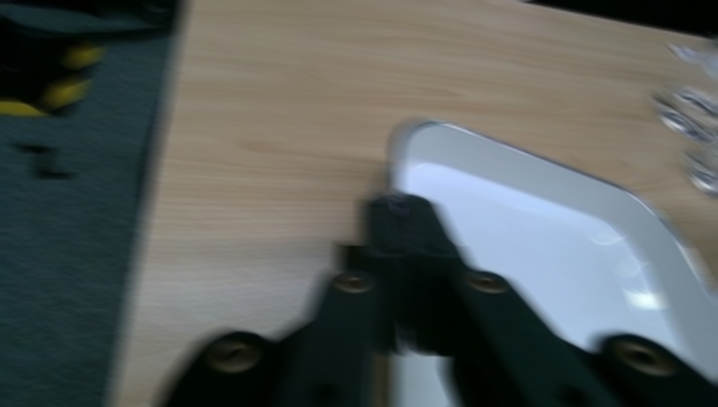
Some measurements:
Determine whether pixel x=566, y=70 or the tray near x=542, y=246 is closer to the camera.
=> The nearer to the camera, of pixel x=566, y=70 and the tray near x=542, y=246, is the tray near x=542, y=246.
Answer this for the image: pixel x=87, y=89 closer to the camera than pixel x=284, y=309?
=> No
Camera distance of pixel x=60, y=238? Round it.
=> In this image, the depth of pixel x=60, y=238 is roughly 0.75 m.
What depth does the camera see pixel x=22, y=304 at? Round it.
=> In this image, the depth of pixel x=22, y=304 is roughly 0.67 m.
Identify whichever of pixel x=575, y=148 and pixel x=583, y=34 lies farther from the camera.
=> When pixel x=575, y=148 and pixel x=583, y=34 are compared by camera distance, the farther is pixel x=583, y=34.
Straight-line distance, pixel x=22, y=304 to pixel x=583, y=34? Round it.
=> The Euclidean distance from pixel x=22, y=304 to pixel x=583, y=34 measures 0.97 m.
